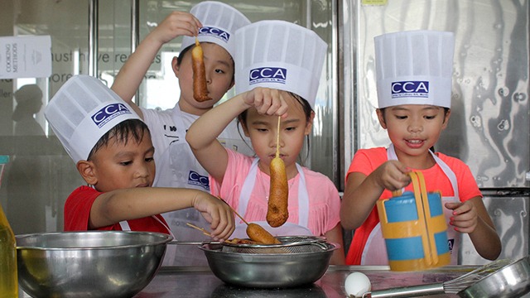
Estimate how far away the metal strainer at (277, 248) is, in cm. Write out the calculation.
Opposite edges: (221, 244), (330, 244)
Actual span ≈ 19.7 cm
Span in the image = 330 - 221 = 109 px
Focal length ≈ 600 px
Depth = focal length · actual span / span in the image = 600 · 19.7 / 109 = 108.4 cm
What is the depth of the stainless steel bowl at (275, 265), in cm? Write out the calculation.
Opposite edges: (200, 248), (335, 247)
Actual span ≈ 23.2 cm
Span in the image = √((335 - 200)² + (248 - 247)²) = 135 px
Depth = focal length · actual span / span in the image = 600 · 23.2 / 135 = 103.1 cm
